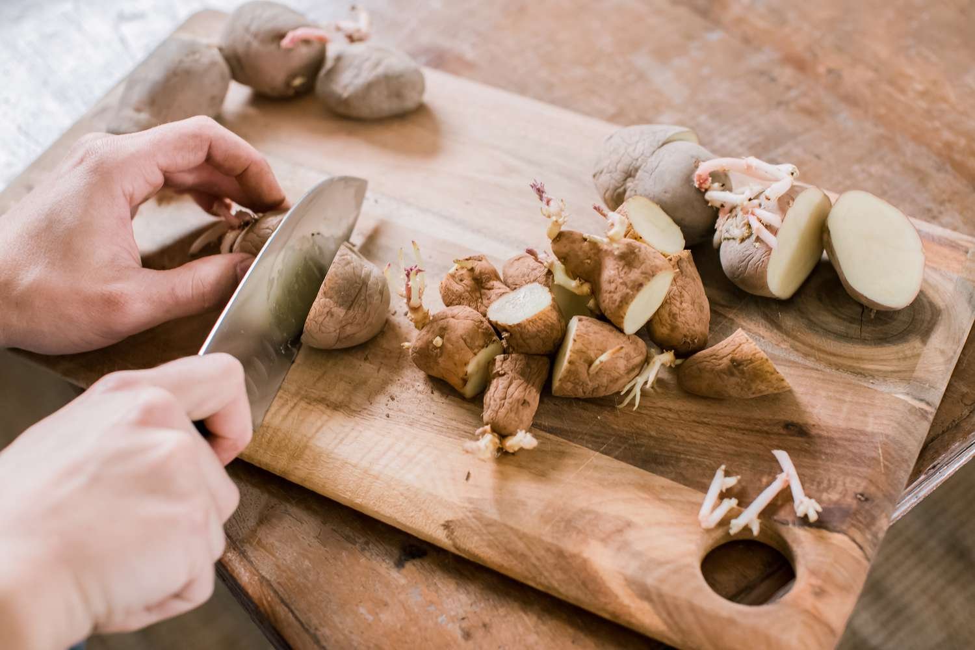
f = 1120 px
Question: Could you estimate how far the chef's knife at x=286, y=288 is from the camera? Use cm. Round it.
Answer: roughly 53 cm

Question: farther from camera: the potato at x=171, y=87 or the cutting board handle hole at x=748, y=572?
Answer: the potato

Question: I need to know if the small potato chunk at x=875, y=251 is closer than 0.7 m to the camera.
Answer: yes

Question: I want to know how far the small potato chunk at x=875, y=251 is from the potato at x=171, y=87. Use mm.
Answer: roughly 377 mm

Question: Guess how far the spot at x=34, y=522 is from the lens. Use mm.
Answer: roughly 388 mm

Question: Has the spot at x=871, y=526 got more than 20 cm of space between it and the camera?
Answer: yes

